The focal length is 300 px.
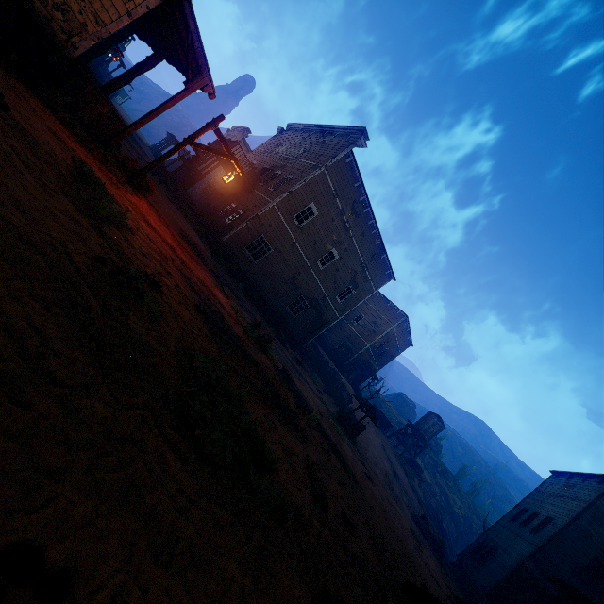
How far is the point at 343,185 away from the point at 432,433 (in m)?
30.6

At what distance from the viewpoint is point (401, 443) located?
117 feet

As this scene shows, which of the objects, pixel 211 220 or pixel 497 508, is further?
pixel 497 508

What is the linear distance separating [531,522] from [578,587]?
13.6 ft

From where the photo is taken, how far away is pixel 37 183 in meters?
3.61

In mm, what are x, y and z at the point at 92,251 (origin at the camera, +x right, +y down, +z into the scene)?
(-2567, -617, 3691)

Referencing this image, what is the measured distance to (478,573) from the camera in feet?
63.2

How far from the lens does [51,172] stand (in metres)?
4.17

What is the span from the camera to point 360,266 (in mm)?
24781

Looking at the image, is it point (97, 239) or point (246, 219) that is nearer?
point (97, 239)

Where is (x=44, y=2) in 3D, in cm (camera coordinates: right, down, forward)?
(-537, -626, 630)

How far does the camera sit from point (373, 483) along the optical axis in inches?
515

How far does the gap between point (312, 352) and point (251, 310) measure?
16.3 m

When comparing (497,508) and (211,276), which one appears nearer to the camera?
(211,276)

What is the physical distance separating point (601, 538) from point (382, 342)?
24360 millimetres

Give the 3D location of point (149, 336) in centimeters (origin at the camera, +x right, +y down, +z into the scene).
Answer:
(-176, 40, 348)

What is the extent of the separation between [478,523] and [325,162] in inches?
2102

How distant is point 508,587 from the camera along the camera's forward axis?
16.7 meters

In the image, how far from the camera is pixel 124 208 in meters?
6.56

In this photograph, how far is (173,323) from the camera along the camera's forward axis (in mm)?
4512

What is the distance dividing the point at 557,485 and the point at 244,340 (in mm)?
27121

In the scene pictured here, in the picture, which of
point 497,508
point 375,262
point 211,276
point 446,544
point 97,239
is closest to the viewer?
point 97,239

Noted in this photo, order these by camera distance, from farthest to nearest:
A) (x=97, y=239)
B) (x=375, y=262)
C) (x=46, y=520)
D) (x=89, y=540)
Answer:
(x=375, y=262) > (x=97, y=239) > (x=89, y=540) > (x=46, y=520)
